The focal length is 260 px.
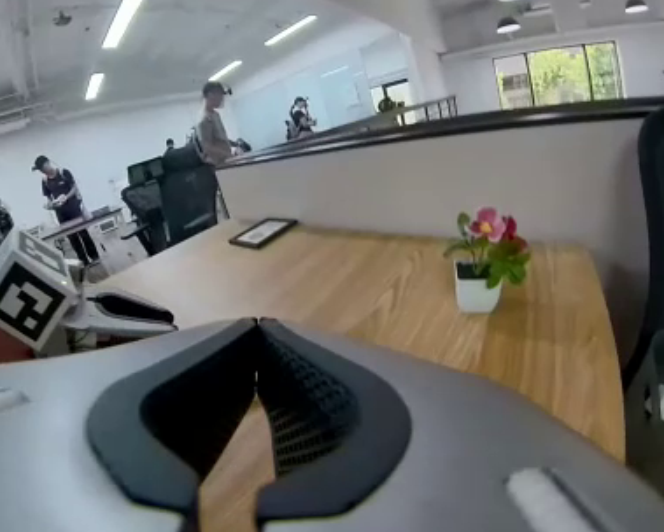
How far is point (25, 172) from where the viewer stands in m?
2.408

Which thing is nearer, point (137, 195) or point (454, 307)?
point (454, 307)

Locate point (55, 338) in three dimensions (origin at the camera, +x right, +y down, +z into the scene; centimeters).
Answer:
(-22.1, 7.9, 15.0)

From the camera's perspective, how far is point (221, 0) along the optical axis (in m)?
2.291

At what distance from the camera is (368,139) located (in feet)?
2.083

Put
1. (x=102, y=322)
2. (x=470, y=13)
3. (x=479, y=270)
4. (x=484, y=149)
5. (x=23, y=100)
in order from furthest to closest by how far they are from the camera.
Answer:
(x=470, y=13), (x=23, y=100), (x=484, y=149), (x=479, y=270), (x=102, y=322)

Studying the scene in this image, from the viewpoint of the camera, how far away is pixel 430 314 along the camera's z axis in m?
0.455

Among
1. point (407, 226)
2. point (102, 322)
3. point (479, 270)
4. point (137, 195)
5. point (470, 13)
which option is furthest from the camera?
point (470, 13)

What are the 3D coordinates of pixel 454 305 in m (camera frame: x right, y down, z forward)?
(0.206, 0.070, 0.456)

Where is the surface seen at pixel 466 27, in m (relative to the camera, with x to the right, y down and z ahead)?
(3.109, -4.496, 3.912)

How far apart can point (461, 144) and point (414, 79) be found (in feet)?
15.350

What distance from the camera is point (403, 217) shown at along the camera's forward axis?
0.682 metres

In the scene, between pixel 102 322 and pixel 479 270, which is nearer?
pixel 102 322

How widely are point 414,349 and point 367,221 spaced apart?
0.424 metres

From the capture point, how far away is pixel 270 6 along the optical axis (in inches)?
111.05

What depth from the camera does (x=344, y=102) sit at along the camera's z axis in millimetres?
4601

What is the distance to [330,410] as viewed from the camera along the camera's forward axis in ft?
0.263

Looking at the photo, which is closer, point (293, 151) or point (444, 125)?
point (444, 125)

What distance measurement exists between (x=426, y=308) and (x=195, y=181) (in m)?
1.722

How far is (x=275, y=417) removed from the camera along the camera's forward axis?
10.5 centimetres

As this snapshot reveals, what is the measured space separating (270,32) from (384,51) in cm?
223.4

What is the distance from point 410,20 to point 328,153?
4154mm

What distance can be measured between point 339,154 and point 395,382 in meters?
0.691
